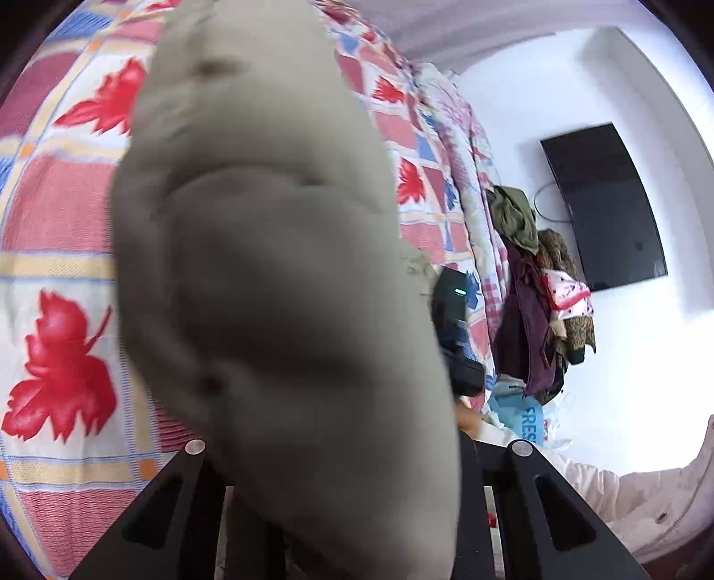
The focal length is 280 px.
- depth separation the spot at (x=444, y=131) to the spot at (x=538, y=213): 0.204 meters.
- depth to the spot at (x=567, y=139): 0.821 meters.
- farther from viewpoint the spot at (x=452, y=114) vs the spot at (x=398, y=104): The spot at (x=452, y=114).
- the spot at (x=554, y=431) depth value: 0.856 meters.
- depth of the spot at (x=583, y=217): 0.862 meters.
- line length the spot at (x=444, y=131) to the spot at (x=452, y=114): 0.136 meters.
